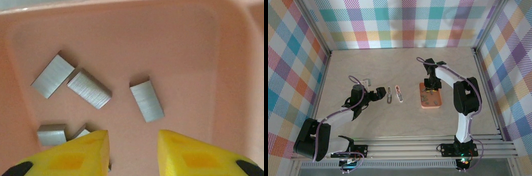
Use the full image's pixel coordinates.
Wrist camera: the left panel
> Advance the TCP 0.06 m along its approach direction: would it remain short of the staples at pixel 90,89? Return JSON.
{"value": false}
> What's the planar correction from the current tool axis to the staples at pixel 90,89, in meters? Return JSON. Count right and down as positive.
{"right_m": -0.024, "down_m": -0.010}
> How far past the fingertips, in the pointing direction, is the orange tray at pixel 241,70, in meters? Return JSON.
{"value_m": 0.014}
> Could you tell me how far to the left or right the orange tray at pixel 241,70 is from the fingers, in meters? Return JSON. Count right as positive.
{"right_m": 0.050}
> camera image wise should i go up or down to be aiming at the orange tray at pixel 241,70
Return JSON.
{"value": "up"}
